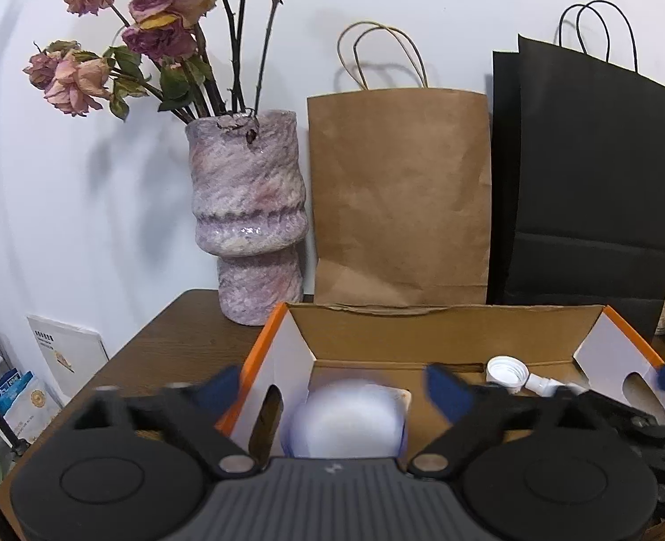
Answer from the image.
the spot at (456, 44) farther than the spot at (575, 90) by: 0.097m
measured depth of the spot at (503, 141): 0.305m
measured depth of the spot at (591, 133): 0.238m
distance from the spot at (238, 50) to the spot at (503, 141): 0.284m
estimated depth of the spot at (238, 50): 0.250m
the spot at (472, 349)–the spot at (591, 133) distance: 0.260m
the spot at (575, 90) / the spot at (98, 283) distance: 0.862m
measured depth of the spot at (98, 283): 0.593m
